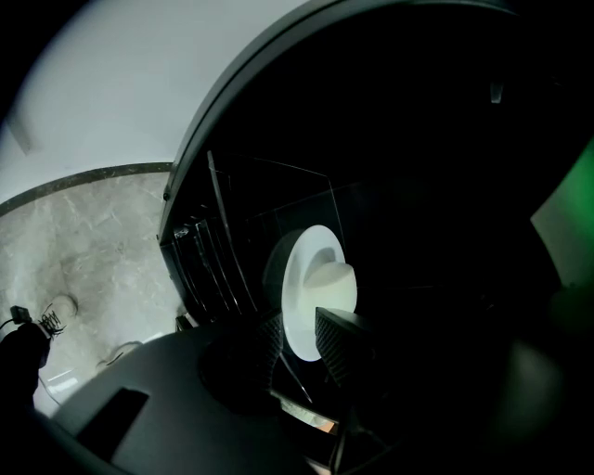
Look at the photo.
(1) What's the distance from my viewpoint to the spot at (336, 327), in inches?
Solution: I'd estimate 2.8 inches.
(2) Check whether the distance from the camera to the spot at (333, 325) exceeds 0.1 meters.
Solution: no
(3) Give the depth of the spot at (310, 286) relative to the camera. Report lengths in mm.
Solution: I'd estimate 121 millimeters.
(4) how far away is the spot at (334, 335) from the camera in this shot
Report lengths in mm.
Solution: About 73 millimeters.
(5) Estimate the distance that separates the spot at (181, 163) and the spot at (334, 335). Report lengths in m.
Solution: I get 0.170 meters.
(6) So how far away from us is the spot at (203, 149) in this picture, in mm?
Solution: 72 millimeters or so.
